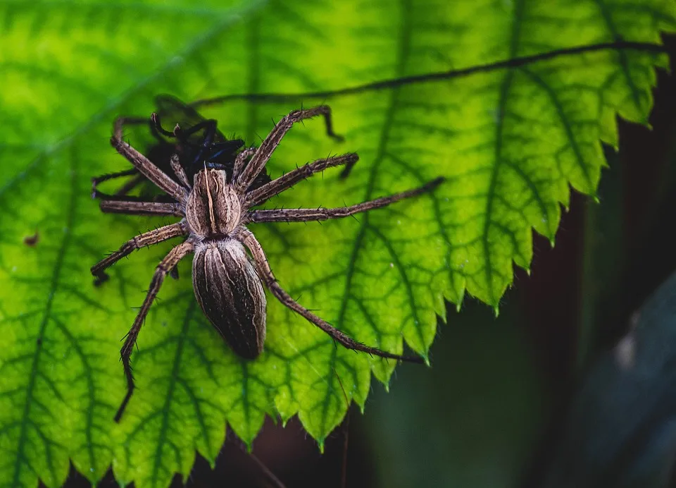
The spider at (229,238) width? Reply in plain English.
The real width of the spider at (229,238) is roughly 3.7 centimeters.

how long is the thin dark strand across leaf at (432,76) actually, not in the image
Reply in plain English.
The true length of the thin dark strand across leaf at (432,76), not its pixel size, is 5.0 centimeters.

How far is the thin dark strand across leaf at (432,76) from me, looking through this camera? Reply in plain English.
The thin dark strand across leaf at (432,76) is at a depth of 9.6 centimeters.

